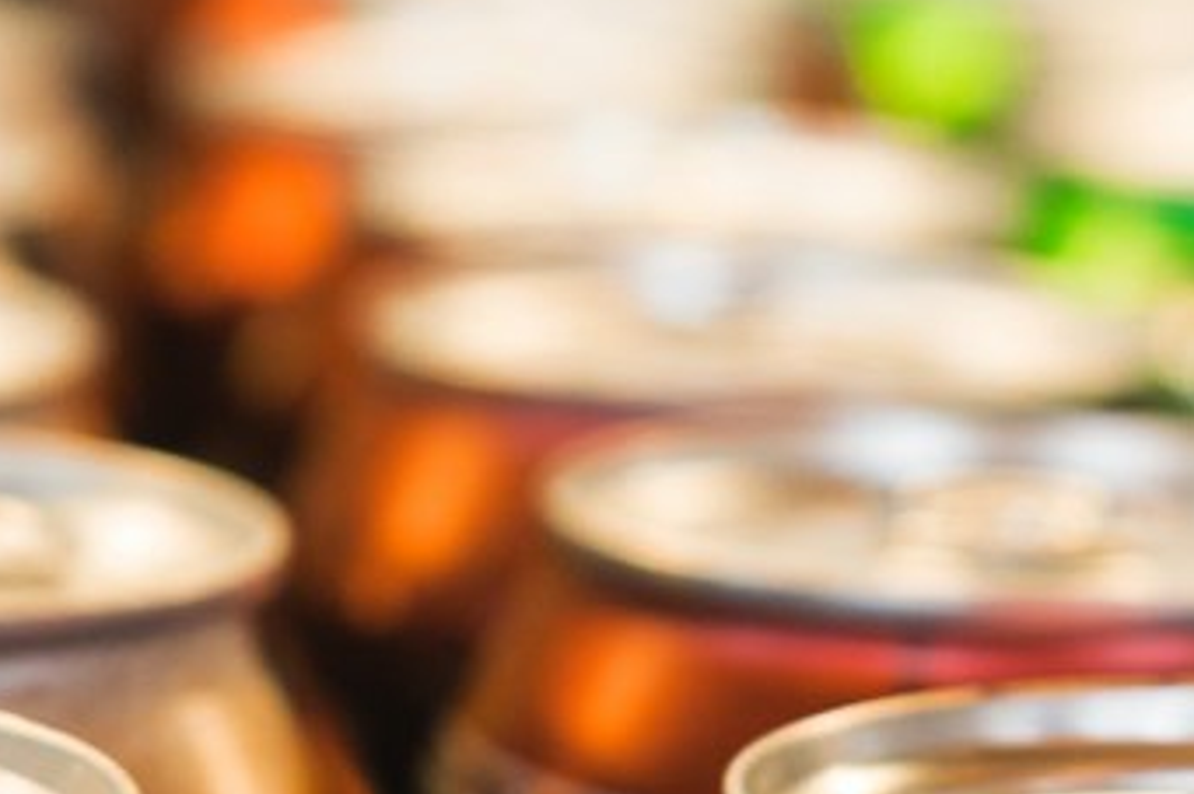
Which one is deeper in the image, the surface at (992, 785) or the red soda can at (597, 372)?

red soda can at (597, 372)

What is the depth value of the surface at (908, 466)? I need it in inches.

19.1

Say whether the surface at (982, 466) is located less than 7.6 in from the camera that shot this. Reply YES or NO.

NO

